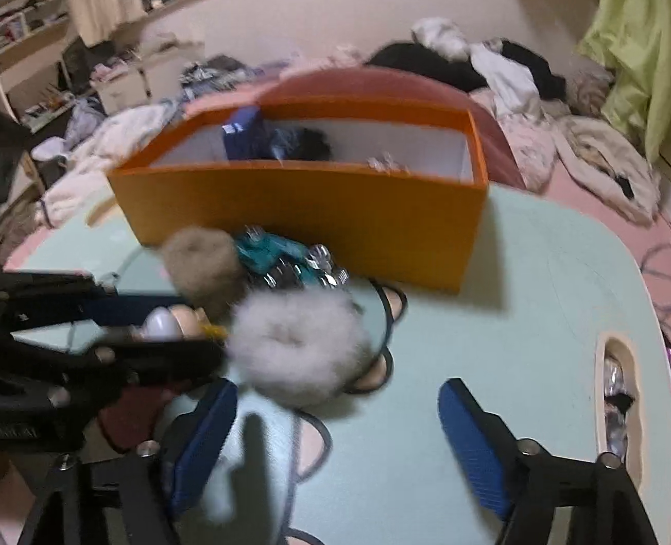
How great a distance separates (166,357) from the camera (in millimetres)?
99

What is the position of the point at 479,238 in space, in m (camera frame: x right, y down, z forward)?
(0.095, -0.024, 0.193)

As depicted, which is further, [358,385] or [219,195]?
[219,195]

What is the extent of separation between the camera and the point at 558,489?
0.05 m

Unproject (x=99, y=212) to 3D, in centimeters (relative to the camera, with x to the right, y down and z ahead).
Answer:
(-27.8, -7.7, 29.1)

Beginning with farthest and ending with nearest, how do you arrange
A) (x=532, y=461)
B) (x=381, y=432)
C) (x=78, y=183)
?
(x=78, y=183) → (x=381, y=432) → (x=532, y=461)

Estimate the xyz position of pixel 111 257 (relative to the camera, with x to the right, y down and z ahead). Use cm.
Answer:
(-18.7, -1.6, 21.6)

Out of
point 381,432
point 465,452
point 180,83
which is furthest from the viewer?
point 180,83

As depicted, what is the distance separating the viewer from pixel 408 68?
75.8 cm

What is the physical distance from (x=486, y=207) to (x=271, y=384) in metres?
0.20

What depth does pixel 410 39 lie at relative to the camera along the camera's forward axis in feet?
3.15

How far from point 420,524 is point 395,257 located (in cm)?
11.7

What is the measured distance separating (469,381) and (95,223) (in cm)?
38.0

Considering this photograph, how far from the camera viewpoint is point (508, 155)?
0.933ft

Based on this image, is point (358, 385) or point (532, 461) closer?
point (532, 461)

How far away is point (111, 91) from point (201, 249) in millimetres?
1574

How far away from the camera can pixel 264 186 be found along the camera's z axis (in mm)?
142

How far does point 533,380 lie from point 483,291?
0.06 metres

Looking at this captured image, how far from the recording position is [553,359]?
0.408ft

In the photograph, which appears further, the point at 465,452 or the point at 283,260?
the point at 283,260

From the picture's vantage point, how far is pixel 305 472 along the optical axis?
102 millimetres

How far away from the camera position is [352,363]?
0.383 feet

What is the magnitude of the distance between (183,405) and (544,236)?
248mm
